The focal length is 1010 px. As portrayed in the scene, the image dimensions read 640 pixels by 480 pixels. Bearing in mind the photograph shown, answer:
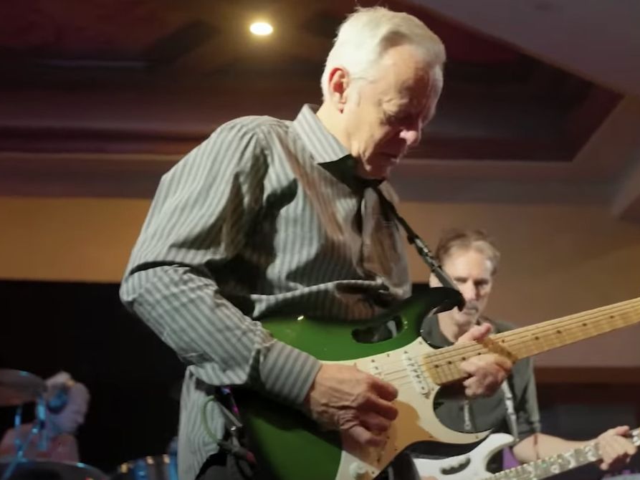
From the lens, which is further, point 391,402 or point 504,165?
point 504,165

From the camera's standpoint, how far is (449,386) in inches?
59.4

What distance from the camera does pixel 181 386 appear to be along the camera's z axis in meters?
1.51

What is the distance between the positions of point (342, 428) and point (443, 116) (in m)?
4.02

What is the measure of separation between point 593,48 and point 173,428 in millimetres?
2861

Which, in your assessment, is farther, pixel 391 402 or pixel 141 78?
pixel 141 78

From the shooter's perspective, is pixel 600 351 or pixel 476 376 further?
pixel 600 351

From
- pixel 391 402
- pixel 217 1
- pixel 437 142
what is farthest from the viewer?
pixel 437 142

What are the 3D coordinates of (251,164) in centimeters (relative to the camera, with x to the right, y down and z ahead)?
(-10, -11, 142)

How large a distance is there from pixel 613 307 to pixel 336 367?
680mm

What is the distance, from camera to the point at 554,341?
1.67 m

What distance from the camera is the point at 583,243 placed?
575cm

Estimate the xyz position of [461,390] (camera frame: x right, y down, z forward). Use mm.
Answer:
(213, 227, 1528)

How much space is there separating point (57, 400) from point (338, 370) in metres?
3.73

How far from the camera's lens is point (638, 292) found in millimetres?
5714

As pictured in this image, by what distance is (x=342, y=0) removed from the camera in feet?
14.3

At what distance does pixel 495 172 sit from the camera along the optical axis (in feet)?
18.3

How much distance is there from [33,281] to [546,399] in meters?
2.93

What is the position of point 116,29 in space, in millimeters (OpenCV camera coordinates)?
(-937, -972, 4635)

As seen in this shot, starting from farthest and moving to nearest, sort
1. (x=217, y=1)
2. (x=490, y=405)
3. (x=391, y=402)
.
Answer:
(x=217, y=1)
(x=490, y=405)
(x=391, y=402)

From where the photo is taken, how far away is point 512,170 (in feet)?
18.2

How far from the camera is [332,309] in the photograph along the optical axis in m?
1.42

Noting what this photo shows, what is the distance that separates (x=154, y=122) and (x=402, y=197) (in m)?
1.46
